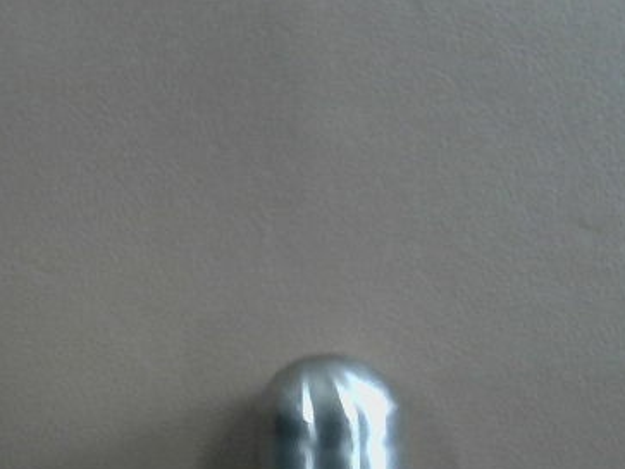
The surface at (618, 31) appears at a camera distance of 15 cm.
The camera depth at the surface at (260, 209) is 14 cm.
The estimated depth of the surface at (575, 90) from the camera is 15 cm.
The range from the camera to the surface at (257, 80) is 14 cm.
